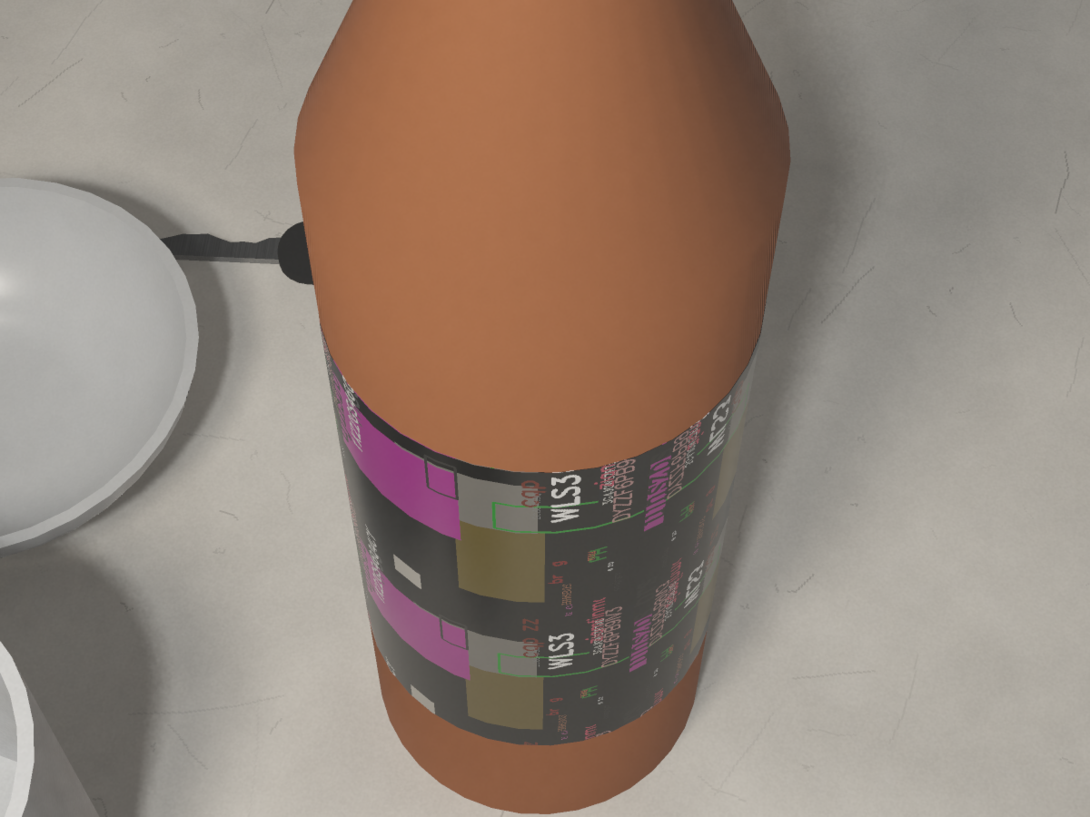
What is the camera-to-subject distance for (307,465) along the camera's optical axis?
467 millimetres

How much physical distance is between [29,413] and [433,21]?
264mm

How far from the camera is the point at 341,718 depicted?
1.407ft

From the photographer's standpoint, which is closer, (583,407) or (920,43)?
(583,407)

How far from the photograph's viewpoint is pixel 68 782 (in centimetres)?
36.3

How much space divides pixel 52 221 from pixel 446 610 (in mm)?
198

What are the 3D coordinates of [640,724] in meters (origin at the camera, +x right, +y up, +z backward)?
(0.020, -0.067, -0.391)

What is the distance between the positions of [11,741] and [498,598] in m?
0.14

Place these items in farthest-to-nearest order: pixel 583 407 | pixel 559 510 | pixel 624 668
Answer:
pixel 624 668 → pixel 559 510 → pixel 583 407

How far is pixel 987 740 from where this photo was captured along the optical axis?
42.7 cm

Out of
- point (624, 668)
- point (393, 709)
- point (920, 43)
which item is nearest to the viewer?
point (624, 668)

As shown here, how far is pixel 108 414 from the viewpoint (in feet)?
1.54

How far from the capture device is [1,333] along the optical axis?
48.3 cm

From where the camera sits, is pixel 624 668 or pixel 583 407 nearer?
pixel 583 407

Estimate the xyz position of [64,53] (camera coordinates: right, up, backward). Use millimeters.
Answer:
(-142, 105, -544)

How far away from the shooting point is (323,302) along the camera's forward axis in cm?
29.0

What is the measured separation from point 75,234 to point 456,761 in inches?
7.00

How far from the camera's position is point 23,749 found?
33.3 centimetres

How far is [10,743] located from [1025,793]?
0.23m

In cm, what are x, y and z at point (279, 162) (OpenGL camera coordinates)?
(-7.5, 7.0, -52.1)

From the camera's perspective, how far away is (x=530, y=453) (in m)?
0.29

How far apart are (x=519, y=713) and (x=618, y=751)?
0.04m

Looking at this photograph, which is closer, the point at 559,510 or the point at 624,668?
the point at 559,510
